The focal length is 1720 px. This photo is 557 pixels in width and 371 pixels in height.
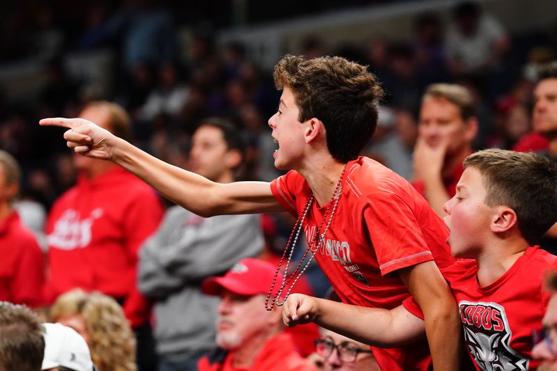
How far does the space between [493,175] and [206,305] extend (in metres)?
4.56

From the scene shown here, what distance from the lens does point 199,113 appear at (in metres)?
17.3

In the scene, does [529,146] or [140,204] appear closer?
[529,146]

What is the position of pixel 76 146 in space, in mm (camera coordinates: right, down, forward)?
(-674, -130, 5738)

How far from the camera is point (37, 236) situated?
15.4 m

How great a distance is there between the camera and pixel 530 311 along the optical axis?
4.82 meters

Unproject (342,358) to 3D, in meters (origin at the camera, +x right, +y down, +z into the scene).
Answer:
(0.25, 0.68, 6.72)

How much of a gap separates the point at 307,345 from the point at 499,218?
11.5 ft

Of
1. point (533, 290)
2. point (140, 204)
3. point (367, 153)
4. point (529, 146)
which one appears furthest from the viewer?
point (367, 153)

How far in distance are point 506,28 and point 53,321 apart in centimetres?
1187

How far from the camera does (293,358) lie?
7133 mm

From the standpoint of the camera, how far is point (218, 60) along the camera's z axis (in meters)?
20.2

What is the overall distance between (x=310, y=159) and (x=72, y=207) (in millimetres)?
5131

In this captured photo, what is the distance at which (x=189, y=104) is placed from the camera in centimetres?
1744

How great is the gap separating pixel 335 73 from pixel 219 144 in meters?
4.63

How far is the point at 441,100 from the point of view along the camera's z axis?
8.92 m

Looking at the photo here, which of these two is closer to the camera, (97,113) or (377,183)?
(377,183)

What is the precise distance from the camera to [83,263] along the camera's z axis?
33.1 feet

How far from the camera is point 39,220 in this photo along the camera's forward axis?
16344 mm

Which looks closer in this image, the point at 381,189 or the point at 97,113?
the point at 381,189

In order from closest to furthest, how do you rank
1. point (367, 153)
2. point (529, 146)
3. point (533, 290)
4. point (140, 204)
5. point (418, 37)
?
point (533, 290) < point (529, 146) < point (140, 204) < point (367, 153) < point (418, 37)

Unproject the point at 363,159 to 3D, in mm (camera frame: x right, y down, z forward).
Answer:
(276, -84, 5590)

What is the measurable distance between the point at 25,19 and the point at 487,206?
22.7 m
